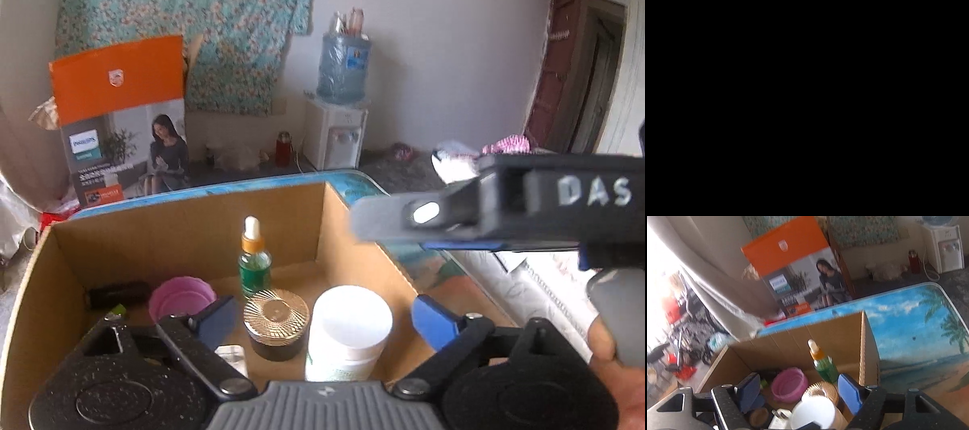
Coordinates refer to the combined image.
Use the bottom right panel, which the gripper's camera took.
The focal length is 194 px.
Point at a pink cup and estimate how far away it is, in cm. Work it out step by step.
Location: (789, 384)
Edge pixels: (779, 402), (799, 368)
Span in the image = sqrt((799 - 779)**2 + (402 - 368)**2) = 39 px
True span ~ 8.1 cm
Depth = focal length * true span / span in the image = 194 * 8.1 / 39 = 40.3 cm
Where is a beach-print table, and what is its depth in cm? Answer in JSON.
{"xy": [924, 334], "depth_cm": 32.5}
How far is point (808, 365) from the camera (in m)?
0.404
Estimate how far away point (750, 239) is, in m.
1.626
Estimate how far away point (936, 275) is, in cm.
115.2
